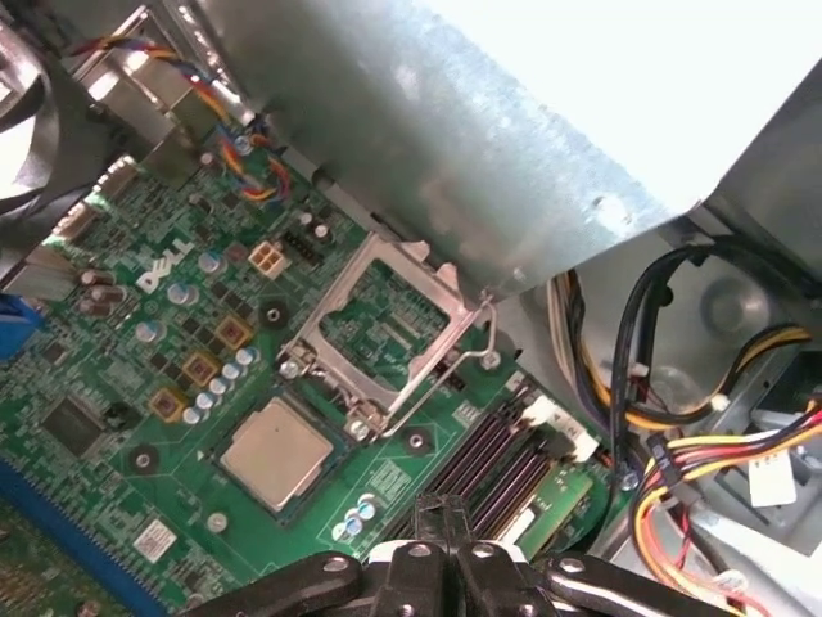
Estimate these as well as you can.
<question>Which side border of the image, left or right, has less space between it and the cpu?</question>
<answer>left</answer>
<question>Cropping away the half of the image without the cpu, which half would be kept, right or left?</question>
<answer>left</answer>
